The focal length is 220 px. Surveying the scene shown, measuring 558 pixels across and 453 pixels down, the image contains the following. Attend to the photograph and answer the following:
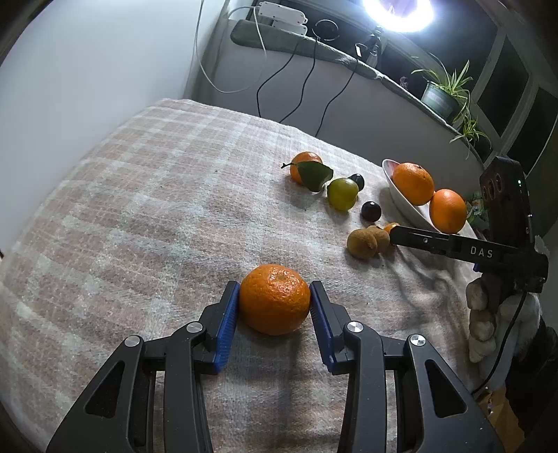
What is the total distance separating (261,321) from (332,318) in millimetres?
37

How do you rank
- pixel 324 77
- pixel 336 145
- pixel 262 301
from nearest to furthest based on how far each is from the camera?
pixel 262 301, pixel 324 77, pixel 336 145

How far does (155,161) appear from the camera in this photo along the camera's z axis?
0.18m

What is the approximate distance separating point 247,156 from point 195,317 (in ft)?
0.61

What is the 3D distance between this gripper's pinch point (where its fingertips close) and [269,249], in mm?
35

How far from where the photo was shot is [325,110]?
0.55 meters

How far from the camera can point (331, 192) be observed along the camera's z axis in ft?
0.71

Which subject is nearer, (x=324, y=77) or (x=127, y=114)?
(x=127, y=114)

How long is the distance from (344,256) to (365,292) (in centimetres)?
3.7

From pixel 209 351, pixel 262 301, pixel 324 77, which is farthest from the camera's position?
pixel 324 77

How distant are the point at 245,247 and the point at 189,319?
0.07 meters

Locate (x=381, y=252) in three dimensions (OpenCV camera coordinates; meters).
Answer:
(0.109, 0.022, 0.201)

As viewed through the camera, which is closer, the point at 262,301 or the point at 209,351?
the point at 209,351

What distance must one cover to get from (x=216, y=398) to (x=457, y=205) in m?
0.35

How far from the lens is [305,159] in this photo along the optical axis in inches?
8.57

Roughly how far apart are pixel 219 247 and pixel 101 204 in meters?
0.11

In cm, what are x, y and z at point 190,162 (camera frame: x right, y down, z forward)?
(-8.4, -7.0, 19.6)

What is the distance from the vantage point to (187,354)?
0.205 ft

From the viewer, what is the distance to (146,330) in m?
0.09

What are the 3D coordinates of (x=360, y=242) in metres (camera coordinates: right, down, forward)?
(0.075, 0.009, 0.177)

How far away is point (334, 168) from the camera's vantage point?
11.49 inches

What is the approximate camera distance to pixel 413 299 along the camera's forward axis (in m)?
0.17

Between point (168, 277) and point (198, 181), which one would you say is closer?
point (168, 277)

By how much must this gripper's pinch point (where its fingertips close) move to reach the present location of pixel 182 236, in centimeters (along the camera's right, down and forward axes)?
(-6.4, -3.2, 0.9)

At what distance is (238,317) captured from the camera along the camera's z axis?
11.5 cm

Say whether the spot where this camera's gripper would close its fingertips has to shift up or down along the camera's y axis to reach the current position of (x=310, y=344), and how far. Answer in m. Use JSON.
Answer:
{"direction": "down", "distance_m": 0.035}

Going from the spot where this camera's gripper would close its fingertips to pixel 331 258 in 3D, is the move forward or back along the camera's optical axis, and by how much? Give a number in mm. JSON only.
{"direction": "forward", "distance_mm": 42}
